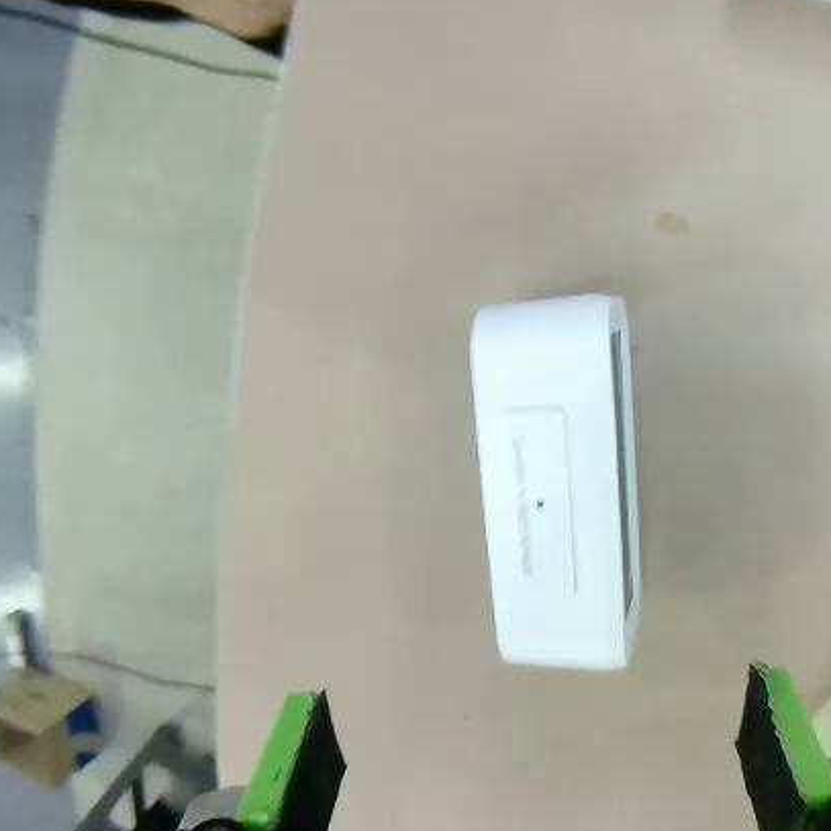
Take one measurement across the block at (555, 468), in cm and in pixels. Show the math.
Actual span ≈ 13.0 cm
Edge pixels: (548, 298), (564, 667)
Apparent span = sqrt((564 - 548)^2 + (667 - 298)^2) = 369 px
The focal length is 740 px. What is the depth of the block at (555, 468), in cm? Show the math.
Depth = focal length * actual span / apparent span = 740 * 13.0 / 369 = 26.1 cm
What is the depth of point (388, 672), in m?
0.361
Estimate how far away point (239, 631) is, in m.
0.378
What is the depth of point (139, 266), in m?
1.332
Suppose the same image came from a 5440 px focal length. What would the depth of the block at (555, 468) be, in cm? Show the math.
Depth = focal length * actual span / apparent span = 5440 * 13.0 / 369 = 191.7 cm
